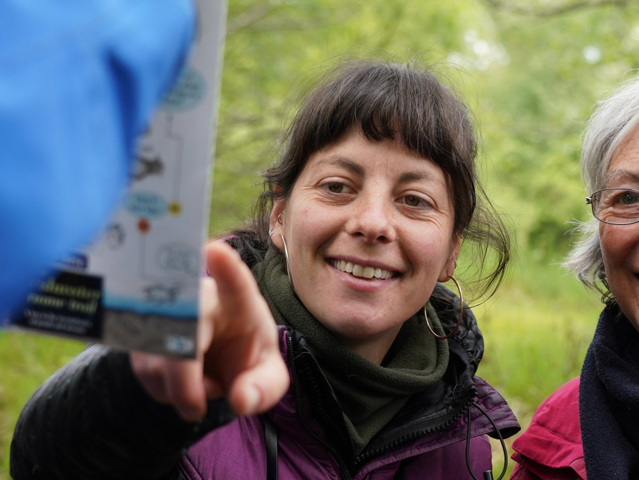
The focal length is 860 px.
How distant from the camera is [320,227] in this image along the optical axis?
215 cm

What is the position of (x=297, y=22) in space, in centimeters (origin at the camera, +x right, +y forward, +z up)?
(-22, 908, 230)

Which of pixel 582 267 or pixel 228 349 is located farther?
pixel 582 267

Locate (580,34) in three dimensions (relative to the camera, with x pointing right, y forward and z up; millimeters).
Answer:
(2861, 9193, 2251)

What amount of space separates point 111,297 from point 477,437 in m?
1.48

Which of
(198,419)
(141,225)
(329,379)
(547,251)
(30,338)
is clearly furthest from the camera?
(547,251)

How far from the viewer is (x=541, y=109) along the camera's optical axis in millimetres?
19568

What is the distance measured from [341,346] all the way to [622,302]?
81 centimetres

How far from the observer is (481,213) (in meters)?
2.60

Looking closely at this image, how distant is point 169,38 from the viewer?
0.68 meters

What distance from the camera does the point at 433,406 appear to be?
214 centimetres

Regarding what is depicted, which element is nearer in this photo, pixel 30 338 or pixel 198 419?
pixel 198 419

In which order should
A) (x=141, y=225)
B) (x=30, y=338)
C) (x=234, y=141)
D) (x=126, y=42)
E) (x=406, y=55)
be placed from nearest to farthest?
(x=126, y=42) < (x=141, y=225) < (x=406, y=55) < (x=30, y=338) < (x=234, y=141)

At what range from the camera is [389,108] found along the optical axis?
2.19 metres

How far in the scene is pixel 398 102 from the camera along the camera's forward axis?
220cm

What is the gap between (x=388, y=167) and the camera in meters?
2.19

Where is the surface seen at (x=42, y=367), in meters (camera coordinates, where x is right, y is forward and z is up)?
(-1.66, 5.37, -0.76)

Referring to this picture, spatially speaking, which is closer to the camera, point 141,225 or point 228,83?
point 141,225

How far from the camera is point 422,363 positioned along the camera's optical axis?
2.23 metres

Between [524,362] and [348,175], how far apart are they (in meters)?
3.72

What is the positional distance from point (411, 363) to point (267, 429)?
45 cm

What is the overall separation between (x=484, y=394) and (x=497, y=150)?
6.87 m

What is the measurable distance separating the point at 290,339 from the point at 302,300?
0.15 m
